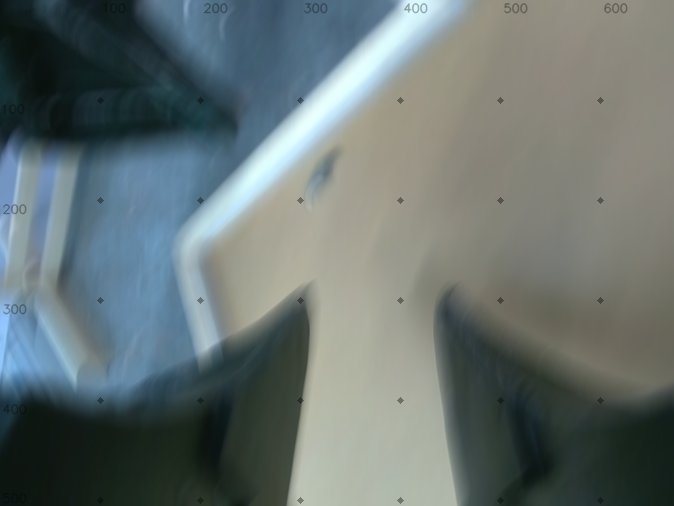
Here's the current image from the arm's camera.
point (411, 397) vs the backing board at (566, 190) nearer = the backing board at (566, 190)
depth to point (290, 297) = 228 millimeters
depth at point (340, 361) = 206 millimeters
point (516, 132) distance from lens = 149 millimeters
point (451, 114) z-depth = 166 millimeters
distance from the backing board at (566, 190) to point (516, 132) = 26 millimeters
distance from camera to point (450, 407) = 122 millimeters
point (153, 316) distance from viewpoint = 349 millimeters
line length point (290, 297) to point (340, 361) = 43 millimeters
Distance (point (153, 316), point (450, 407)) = 281 millimeters
